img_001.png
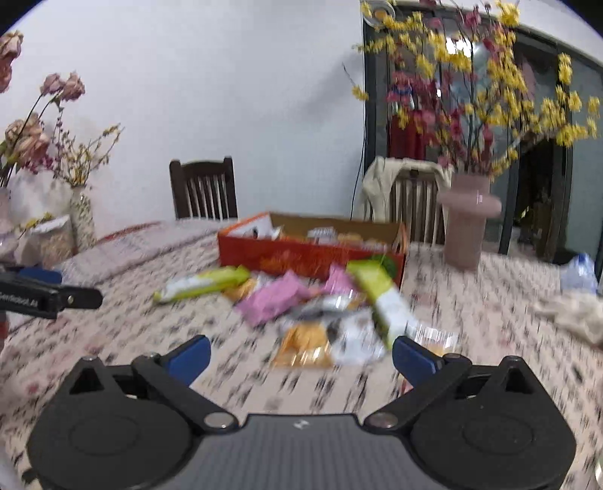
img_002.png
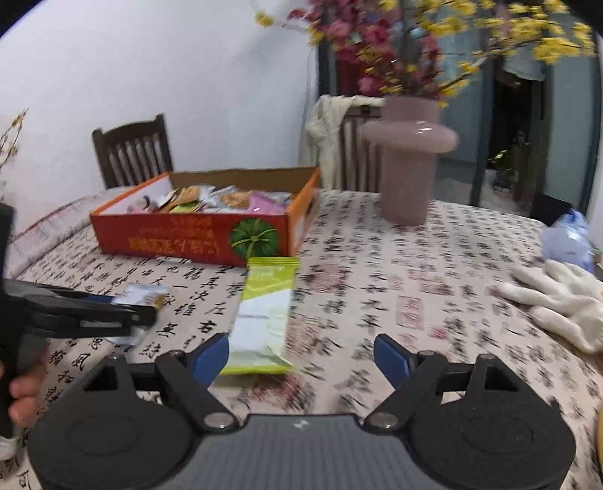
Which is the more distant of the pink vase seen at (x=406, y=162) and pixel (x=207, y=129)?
pixel (x=207, y=129)
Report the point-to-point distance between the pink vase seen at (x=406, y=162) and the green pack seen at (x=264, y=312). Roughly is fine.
roughly 29 centimeters
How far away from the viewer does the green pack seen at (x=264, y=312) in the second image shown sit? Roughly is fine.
roughly 22 centimeters
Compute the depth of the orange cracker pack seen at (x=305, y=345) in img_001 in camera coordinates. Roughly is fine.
roughly 27 centimeters
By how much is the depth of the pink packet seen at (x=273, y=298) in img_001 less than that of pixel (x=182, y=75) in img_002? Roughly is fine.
72 centimeters
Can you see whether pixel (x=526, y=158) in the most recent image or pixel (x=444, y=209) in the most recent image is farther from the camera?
pixel (x=526, y=158) in the most recent image
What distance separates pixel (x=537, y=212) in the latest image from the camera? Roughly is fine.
roughly 136 centimeters
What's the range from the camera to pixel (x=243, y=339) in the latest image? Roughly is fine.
roughly 19 centimeters
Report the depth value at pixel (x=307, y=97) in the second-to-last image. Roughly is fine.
roughly 168 centimeters
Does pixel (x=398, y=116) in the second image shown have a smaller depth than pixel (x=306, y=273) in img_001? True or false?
true
